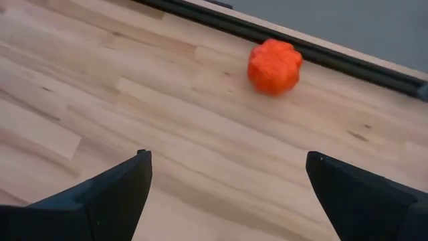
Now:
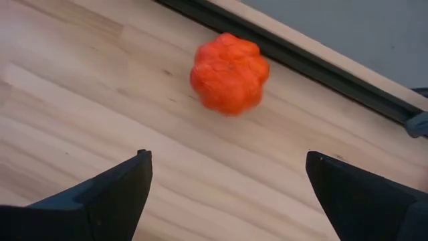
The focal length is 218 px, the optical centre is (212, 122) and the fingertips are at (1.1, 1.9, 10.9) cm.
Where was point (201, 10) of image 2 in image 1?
[249, 29]
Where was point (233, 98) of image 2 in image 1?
[279, 77]
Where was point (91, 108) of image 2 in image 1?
[172, 102]
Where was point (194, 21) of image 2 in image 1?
[245, 39]
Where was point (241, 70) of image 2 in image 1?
[283, 58]
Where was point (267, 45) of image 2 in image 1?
[298, 47]
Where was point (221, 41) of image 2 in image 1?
[267, 43]
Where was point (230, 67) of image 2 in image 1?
[275, 56]
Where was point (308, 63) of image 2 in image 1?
[329, 56]
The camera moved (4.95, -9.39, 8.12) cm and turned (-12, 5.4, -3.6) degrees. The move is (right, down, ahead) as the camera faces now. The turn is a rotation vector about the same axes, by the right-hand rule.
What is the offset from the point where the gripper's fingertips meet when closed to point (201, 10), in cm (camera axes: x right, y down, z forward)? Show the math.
In image 1: (249, 29)
Lens distortion: small
With the camera's turn undone = (249, 29) rotated by (12, -5.4, 3.6) degrees = (239, -27)
Shift in x = 239 − 201 = 38 px
Pixels from centre = 239 − 212 = 27 px
Depth = (focal length × move right − pixels from centre × move ahead) / shift = (218 × 4.95 − 27 × 8.12) / 38 = (1079.1 − 219.24) / 38 = 859.86 / 38 = 22.6 cm
Right of the camera = (x − centre x) × depth / focal length = (201 − 212) × 22.6 / 218 = -1.1 cm
Down from the camera = (y − centre y) × depth / focal length = (10 − 122) × 22.6 / 218 = -11.6 cm
From the fingertips = (right, down, depth) − fingertips = (-1.1, -11.6, 22.6) − (1.1, 1.9, 10.9) = (-2.2, -13.5, 11.7) cm
Would closing now pinch that exact spot? no
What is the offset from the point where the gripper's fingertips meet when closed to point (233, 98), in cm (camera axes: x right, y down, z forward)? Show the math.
In image 1: (279, 77)
Lens distortion: small
With the camera's turn undone = (279, 77) rotated by (12, -5.4, 3.6) degrees = (265, 32)
Shift in y = 32 − 98 = -66 px
Pixels from centre = 32 − 122 = -90 px
Depth = (focal length × move down − pixels from centre × move ahead) / shift = (218 × (-9.39) − (-90) × 8.12) / (-66) = (-2047.02 − (-730.8)) / (-66) = -1316.22 / (-66) = 19.9 cm
Right of the camera = (x − centre x) × depth / focal length = (233 − 212) × 19.9 / 218 = 1.9 cm
Down from the camera = (y − centre y) × depth / focal length = (98 − 122) × 19.9 / 218 = -2.2 cm
From the fingertips = (right, down, depth) − fingertips = (1.9, -2.2, 19.9) − (1.1, 1.9, 10.9) = (0.8, -4.1, 9.0) cm
Would closing now pinch that exact spot? no
